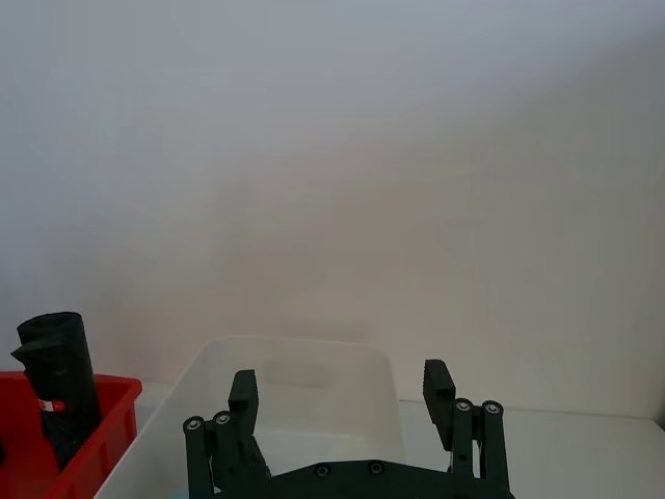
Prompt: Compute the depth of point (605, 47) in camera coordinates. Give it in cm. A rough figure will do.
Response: 37 cm

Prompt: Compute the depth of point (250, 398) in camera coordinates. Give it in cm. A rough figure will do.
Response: 15 cm

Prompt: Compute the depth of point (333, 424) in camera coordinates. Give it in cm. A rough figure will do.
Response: 45 cm

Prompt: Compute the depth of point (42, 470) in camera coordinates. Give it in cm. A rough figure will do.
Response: 40 cm

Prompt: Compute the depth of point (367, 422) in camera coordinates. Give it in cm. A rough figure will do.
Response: 44 cm

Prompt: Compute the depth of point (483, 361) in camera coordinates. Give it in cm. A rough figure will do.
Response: 51 cm

